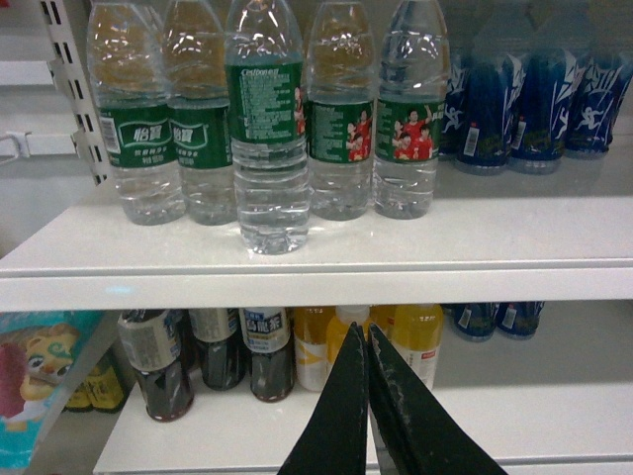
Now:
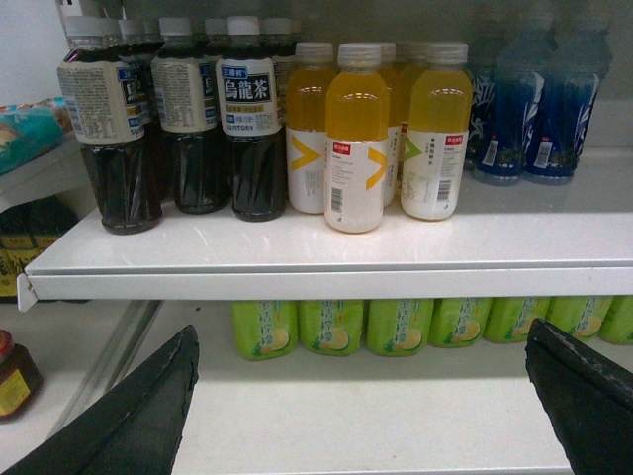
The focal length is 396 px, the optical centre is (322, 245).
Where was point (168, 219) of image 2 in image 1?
[198, 397]
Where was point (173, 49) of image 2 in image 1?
hidden
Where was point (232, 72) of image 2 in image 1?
[253, 316]
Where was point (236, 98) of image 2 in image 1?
[255, 330]
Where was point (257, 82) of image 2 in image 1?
[272, 320]
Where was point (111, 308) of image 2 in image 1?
hidden
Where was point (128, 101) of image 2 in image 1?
[171, 336]
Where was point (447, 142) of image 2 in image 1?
[422, 356]
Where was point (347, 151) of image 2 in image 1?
hidden
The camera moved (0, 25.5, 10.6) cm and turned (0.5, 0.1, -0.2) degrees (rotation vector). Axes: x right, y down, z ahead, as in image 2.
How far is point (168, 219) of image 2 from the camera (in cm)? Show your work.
In image 1: (198, 397)
Lens distortion: small
Without the rotation = (198, 397) rotated by (-0.5, -0.1, 0.2) degrees = (196, 401)
Shift in y = 401 - 219 = 182 px
Pixels from centre = 401 - 245 = 156 px
Depth = (focal length · move down - pixels from centre · move ahead) / shift = (396 · 25.5 - 156 · 10.6) / 182 = (10098 - 1653.6) / 182 = 8444.4 / 182 = 46.4 cm
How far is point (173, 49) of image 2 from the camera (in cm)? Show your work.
In image 1: hidden, so can't triangulate
Depth by eye ≈ 39.6 cm
